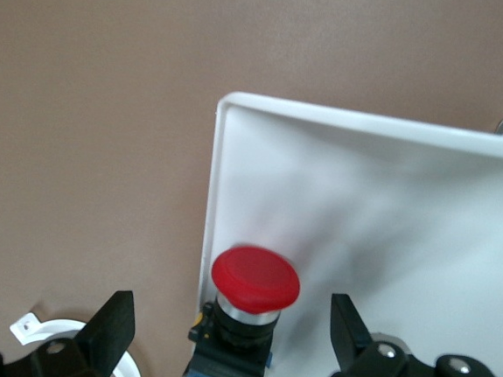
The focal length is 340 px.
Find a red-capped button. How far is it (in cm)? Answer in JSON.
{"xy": [254, 277], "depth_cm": 15.4}
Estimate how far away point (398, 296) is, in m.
0.172
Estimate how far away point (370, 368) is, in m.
0.097
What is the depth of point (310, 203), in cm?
16.7
